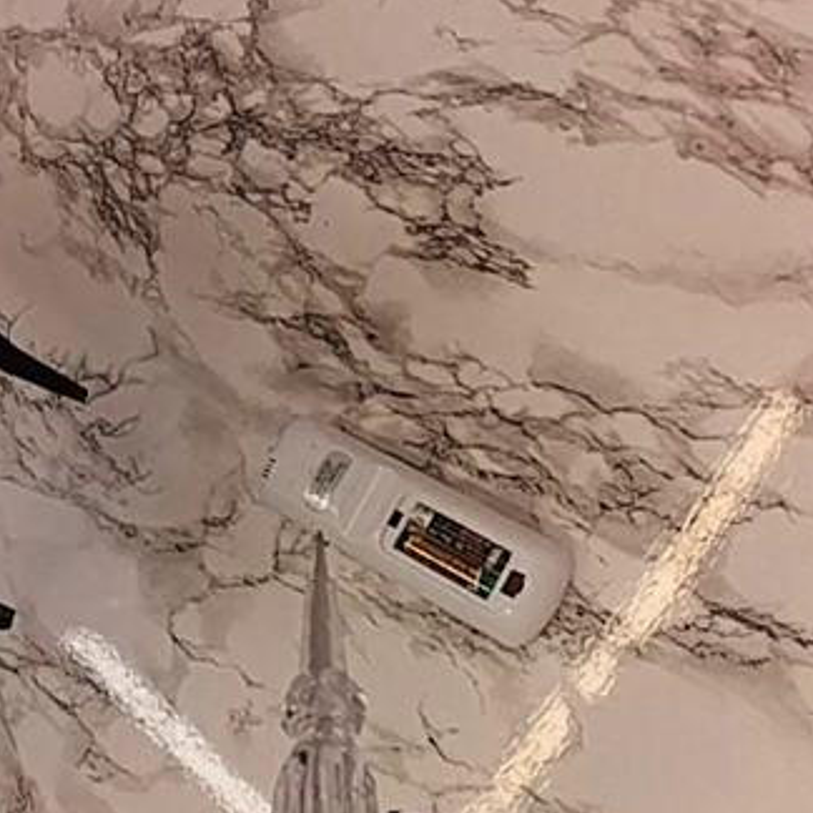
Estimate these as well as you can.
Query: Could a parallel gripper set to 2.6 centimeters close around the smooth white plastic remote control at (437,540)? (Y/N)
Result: N
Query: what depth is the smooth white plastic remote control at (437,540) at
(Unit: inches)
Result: The depth is 13.6 inches.
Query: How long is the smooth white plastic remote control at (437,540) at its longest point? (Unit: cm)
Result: My estimate is 14.0 centimeters.
